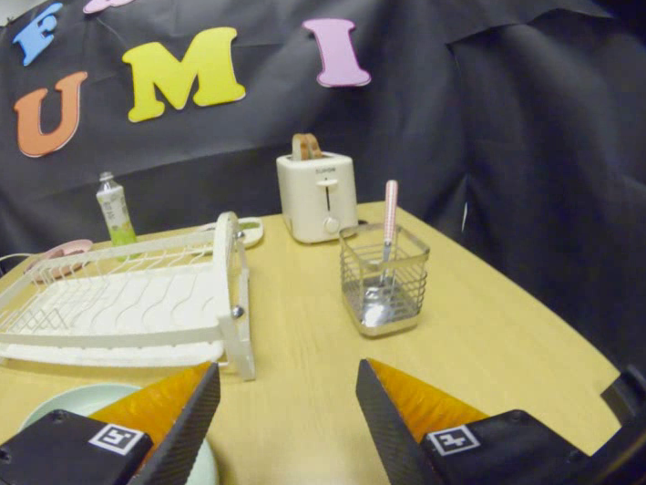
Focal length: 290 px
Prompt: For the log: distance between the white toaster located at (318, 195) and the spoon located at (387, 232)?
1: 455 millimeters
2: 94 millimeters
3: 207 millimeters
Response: 3: 207 millimeters

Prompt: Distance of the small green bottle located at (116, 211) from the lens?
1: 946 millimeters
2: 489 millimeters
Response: 2: 489 millimeters

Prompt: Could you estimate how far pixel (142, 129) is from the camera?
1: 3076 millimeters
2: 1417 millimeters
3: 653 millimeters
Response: 3: 653 millimeters

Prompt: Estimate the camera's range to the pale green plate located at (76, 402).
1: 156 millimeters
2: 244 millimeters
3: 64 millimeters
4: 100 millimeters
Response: 1: 156 millimeters

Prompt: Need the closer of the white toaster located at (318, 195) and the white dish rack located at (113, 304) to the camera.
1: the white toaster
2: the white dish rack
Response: 2: the white dish rack

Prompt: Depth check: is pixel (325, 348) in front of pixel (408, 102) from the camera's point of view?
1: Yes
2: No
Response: 1: Yes

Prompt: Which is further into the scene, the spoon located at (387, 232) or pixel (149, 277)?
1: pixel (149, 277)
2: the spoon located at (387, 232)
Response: 1: pixel (149, 277)

